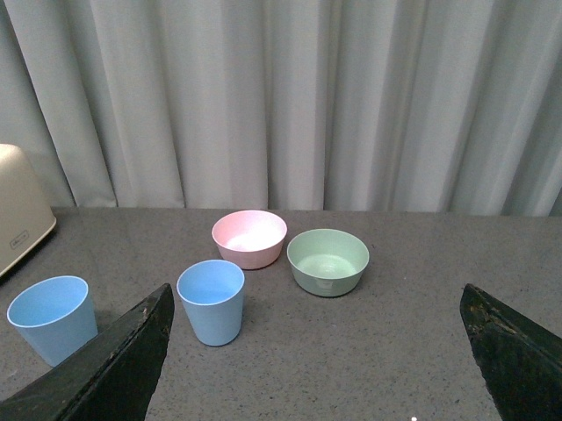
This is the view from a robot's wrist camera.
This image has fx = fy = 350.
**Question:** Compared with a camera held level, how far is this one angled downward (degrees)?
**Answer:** 29

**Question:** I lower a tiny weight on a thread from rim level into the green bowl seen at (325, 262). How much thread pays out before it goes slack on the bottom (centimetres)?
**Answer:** 4.3

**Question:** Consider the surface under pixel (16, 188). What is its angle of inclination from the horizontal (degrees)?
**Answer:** 89

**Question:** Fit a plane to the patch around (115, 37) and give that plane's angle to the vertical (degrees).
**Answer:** 6

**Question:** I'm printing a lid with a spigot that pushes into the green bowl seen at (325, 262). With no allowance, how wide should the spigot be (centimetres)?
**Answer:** 11.3

